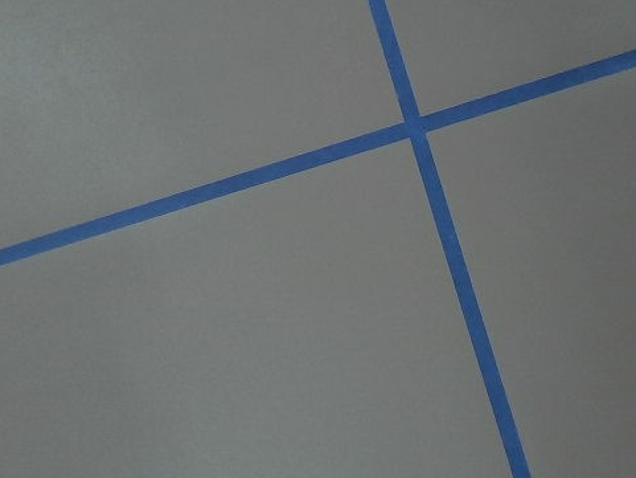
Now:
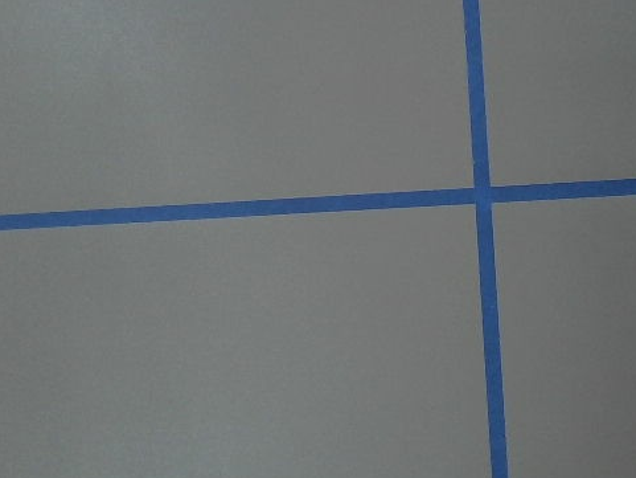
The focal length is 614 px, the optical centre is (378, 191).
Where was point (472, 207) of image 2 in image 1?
[407, 142]
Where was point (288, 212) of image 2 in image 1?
[224, 193]
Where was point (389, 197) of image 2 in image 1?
[321, 153]
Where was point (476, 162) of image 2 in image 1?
[400, 95]
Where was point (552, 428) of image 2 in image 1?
[542, 347]
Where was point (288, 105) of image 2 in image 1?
[199, 86]
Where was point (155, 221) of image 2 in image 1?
[93, 237]
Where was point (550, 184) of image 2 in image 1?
[480, 99]
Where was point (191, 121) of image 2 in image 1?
[106, 126]
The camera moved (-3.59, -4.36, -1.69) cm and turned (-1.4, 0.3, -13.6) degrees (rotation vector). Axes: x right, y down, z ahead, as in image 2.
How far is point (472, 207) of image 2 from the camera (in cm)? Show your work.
Same point in image 1: (407, 142)
Lens distortion: small
Without the rotation = (407, 142) rotated by (1.4, -0.3, 13.6) degrees = (416, 135)
Shift in y = 135 − 207 = -72 px
Pixels from centre = 135 − 191 = -56 px
Depth = (focal length × move down − pixels from centre × move ahead) / shift = (614 × (-4.36) − (-56) × (-1.69)) / (-72) = (-2677.04 − 94.64) / (-72) = -2771.68 / (-72) = 38.5 cm
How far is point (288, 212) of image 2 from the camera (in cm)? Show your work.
Same point in image 1: (224, 193)
Lens distortion: small
Without the rotation = (224, 193) rotated by (1.4, -0.3, 13.6) degrees = (226, 141)
Shift in y = 141 − 212 = -71 px
Pixels from centre = 141 − 191 = -50 px
Depth = (focal length × move down − pixels from centre × move ahead) / shift = (614 × (-4.36) − (-50) × (-1.69)) / (-71) = (-2677.04 − 84.5) / (-71) = -2761.54 / (-71) = 38.9 cm
